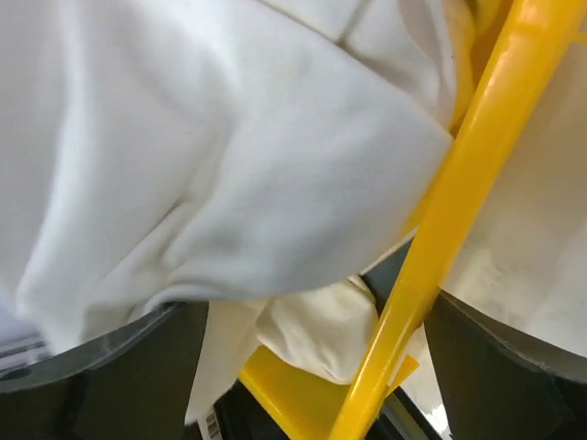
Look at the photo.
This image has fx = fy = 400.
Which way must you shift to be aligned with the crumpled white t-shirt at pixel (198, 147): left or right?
left
